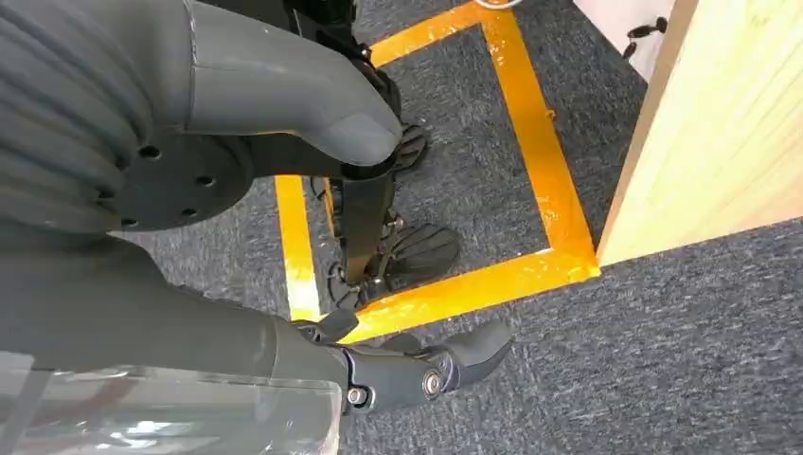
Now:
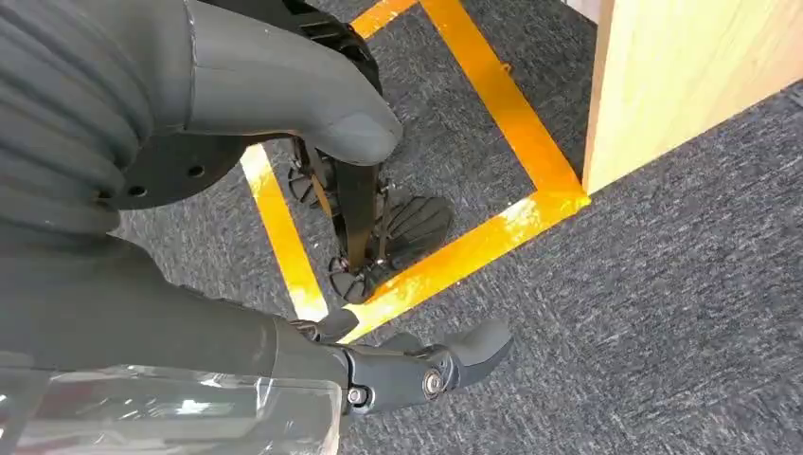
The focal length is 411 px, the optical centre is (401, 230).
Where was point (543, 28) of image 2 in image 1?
[598, 82]
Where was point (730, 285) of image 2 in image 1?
[720, 398]
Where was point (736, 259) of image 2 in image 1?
[734, 373]
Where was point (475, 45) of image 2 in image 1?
[526, 82]
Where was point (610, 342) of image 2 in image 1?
[583, 420]
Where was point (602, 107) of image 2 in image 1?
[625, 208]
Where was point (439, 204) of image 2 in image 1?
[450, 236]
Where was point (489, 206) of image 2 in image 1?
[498, 250]
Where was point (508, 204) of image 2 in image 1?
[518, 254]
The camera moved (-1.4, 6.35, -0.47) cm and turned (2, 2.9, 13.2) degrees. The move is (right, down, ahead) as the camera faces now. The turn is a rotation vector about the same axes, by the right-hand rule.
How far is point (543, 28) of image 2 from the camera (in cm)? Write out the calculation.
Same point in image 1: (598, 82)
Lens distortion: small
With the camera's turn undone = (598, 82) rotated by (-2, -2.9, -13.2) degrees = (535, 64)
Disparity in y = 64 - 28 = 36 px
Pixels from centre = 64 - 230 = -166 px
Depth = (focal length * move down - pixels from centre * move ahead) / disparity = (411 * 6.35 - (-166) * (-0.47)) / 36 = (2609.85 - 78.02) / 36 = 2531.83 / 36 = 70.3 cm
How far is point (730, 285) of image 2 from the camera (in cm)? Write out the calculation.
Same point in image 1: (720, 398)
Lens distortion: small
With the camera's turn undone = (720, 398) rotated by (-2, -2.9, -13.2) degrees = (722, 335)
Disparity in y = 335 - 285 = 50 px
Pixels from centre = 335 - 230 = 105 px
Depth = (focal length * move down - pixels from centre * move ahead) / disparity = (411 * 6.35 - 105 * (-0.47)) / 50 = (2609.85 - (-49.35)) / 50 = 2659.2 / 50 = 53.2 cm
